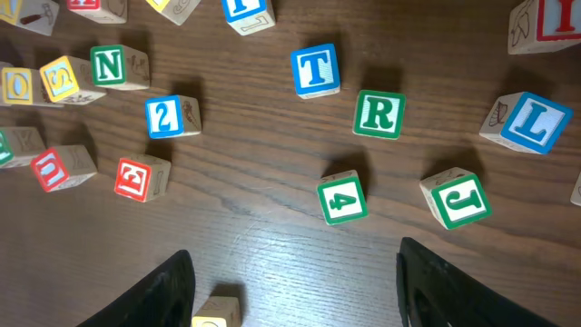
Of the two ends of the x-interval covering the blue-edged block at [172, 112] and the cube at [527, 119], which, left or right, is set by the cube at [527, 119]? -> right
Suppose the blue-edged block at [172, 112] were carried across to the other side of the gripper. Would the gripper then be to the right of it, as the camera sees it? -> no
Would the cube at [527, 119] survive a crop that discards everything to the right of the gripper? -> no
